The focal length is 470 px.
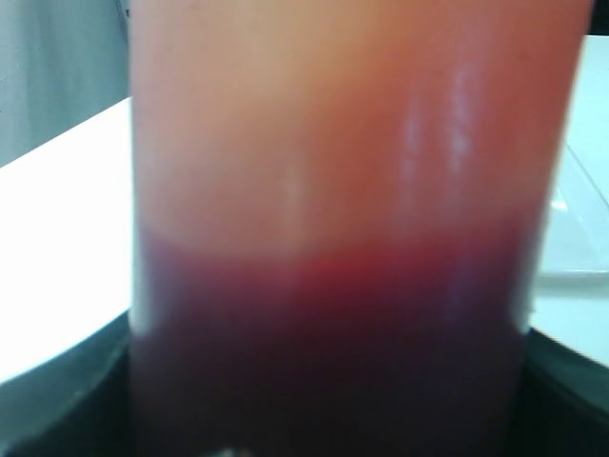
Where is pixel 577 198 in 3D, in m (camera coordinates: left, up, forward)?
(-0.202, 0.007, 0.349)

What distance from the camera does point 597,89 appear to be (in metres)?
0.499

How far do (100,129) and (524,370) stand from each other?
53.4cm

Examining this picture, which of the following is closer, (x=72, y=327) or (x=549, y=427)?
(x=549, y=427)

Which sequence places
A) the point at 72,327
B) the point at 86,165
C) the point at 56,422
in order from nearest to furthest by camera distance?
the point at 56,422
the point at 72,327
the point at 86,165

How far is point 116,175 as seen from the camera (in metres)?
0.438

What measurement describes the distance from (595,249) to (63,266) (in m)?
0.360

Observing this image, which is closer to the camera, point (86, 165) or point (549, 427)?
point (549, 427)

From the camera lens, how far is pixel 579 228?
0.322 meters

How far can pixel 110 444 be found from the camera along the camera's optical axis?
80mm

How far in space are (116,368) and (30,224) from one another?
0.361 metres

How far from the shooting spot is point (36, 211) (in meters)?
0.399

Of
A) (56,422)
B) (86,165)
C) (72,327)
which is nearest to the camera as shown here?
(56,422)

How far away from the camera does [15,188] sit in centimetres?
43.9

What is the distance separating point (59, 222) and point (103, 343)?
339 mm

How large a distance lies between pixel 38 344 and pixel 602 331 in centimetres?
31.9

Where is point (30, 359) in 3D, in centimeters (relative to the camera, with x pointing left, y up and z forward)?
(15.6, -8.7, 27.1)

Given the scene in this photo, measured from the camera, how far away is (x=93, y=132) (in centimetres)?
52.4

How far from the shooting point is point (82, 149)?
1.617 feet

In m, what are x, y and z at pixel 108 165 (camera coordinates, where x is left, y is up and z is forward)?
(0.189, 0.041, 0.456)

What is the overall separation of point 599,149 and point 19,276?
0.467 meters

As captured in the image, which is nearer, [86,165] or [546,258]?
[546,258]

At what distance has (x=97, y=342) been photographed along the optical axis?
8.5cm
